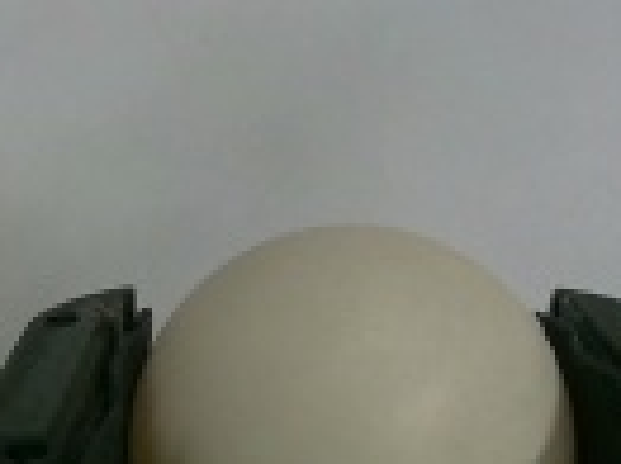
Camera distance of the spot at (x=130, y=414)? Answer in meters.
0.090 m or so.

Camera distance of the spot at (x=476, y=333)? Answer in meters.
0.085 m or so.

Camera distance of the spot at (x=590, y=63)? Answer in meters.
0.177 m or so.

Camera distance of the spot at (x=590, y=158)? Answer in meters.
0.168 m or so.

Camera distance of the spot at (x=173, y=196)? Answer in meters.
0.157 m or so.

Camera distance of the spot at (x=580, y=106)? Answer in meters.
0.173 m or so.

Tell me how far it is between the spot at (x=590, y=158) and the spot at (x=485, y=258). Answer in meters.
It's about 0.026 m.

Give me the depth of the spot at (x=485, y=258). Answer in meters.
Roughly 0.158 m from the viewpoint.

